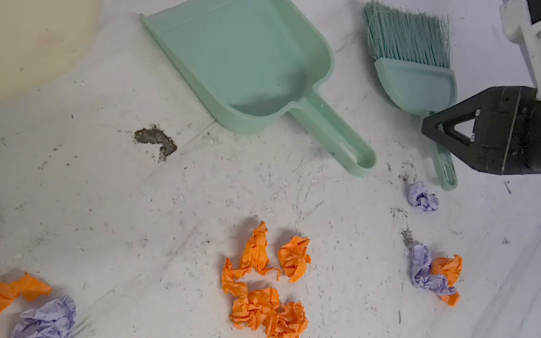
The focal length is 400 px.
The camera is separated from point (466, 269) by 42.7 cm.
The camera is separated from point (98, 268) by 24.6 cm.
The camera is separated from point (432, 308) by 38.4 cm.
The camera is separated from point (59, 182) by 25.4 cm.
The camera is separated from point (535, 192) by 54.5 cm.
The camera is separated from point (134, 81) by 31.0 cm.
